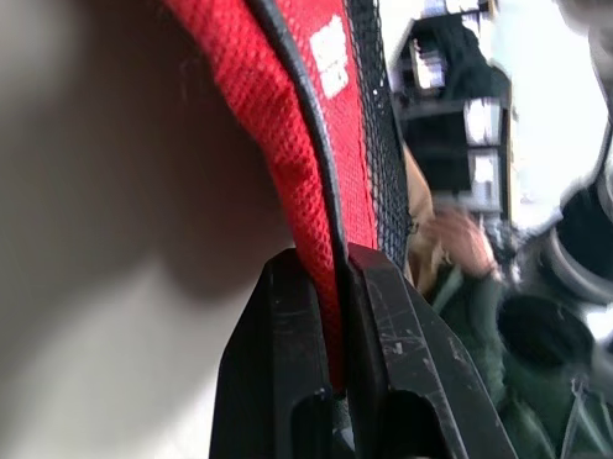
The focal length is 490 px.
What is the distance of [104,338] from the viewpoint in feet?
0.365

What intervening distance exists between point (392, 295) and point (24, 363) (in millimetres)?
73

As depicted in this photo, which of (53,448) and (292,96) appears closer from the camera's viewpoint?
(292,96)

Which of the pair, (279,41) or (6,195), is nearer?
(279,41)

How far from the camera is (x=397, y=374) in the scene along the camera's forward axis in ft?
0.206

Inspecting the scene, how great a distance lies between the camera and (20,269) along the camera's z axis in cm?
9.0

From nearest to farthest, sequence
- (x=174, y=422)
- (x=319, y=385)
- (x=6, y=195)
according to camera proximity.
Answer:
(x=319, y=385) → (x=6, y=195) → (x=174, y=422)

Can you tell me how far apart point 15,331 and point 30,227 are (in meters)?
0.020

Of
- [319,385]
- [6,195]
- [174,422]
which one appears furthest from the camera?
[174,422]

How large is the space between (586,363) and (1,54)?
0.346 m

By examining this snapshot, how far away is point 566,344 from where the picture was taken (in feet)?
1.034

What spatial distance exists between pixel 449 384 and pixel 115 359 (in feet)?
0.273

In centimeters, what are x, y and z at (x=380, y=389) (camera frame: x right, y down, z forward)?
(0.9, 2.0, 6.3)

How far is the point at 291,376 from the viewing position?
0.061m

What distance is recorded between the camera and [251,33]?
0.059m

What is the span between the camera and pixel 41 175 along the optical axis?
0.091 m

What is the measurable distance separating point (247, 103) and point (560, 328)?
0.311m

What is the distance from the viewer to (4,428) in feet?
0.298

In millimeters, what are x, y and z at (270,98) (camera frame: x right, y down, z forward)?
(-5, -17, 63)

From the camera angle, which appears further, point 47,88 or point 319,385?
point 47,88

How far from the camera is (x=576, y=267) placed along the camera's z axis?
0.297 meters

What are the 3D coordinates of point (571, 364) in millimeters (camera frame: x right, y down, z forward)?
(166, 85, 319)

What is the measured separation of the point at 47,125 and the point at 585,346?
12.83 inches
